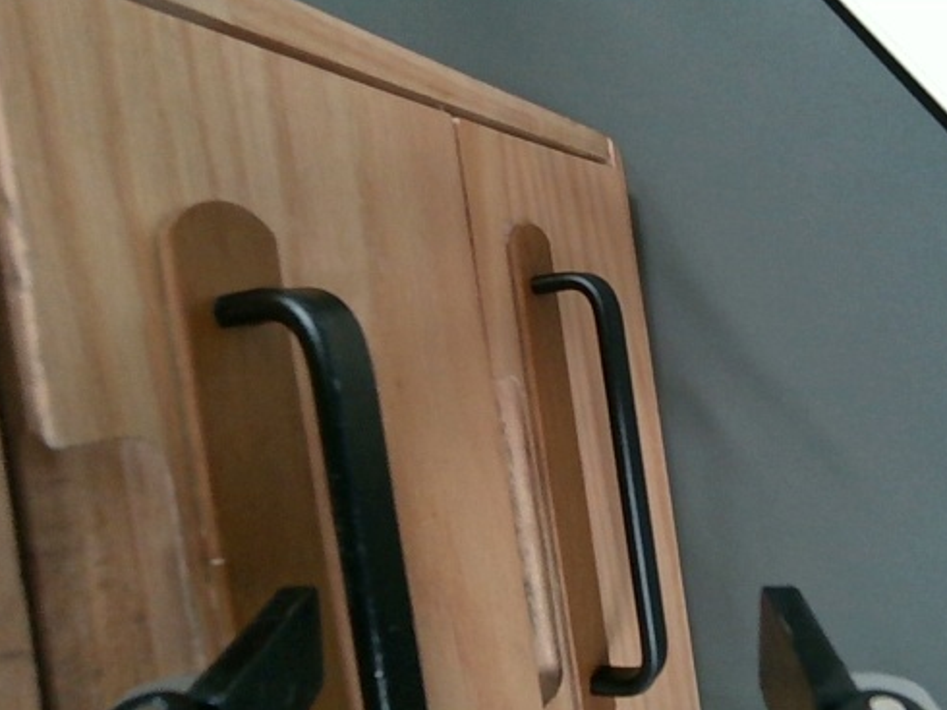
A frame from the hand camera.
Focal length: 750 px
What's the image-vertical offset of the handle at x=611, y=681 from the gripper's line in the wrist camera?
down 0.098m
Find the left/right offset of the handle at x=611, y=681 relative to the tips of the gripper.
right 0.022m
Robot self-check: advance 0.3m in gripper direction; still short of the handle at x=611, y=681?
no
